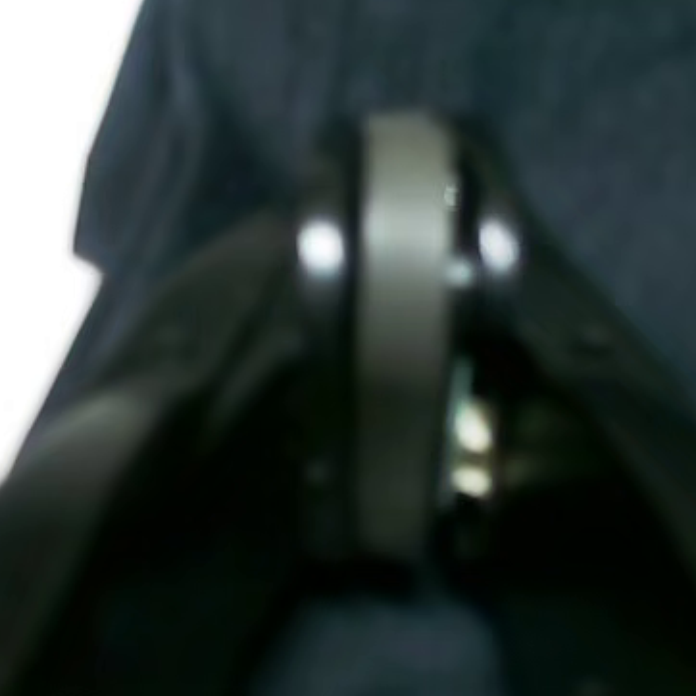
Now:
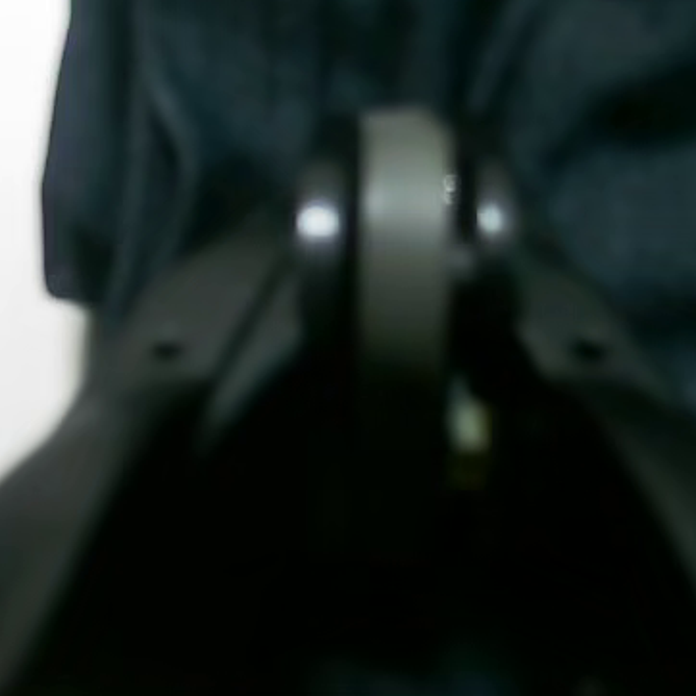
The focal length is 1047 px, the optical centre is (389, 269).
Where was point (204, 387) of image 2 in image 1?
on the gripper
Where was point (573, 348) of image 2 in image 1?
on the gripper
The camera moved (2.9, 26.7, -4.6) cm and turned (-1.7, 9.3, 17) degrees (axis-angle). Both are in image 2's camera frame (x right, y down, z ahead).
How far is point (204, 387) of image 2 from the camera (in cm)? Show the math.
Match in image 1: it moves with the camera, so can't triangulate
Depth ≈ 8.4 cm
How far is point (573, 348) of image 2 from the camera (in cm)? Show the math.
Match in image 1: it moves with the camera, so can't triangulate
Depth ≈ 9.0 cm
